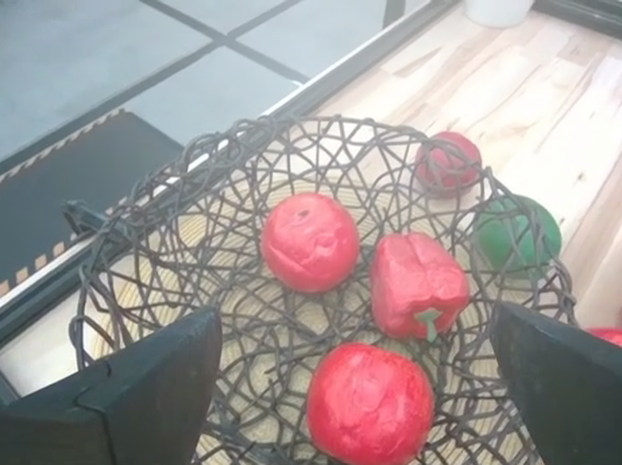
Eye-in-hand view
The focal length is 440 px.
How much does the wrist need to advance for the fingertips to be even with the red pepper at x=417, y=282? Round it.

Approx. 19 centimetres.

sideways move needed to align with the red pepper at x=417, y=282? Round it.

Right 6 centimetres.

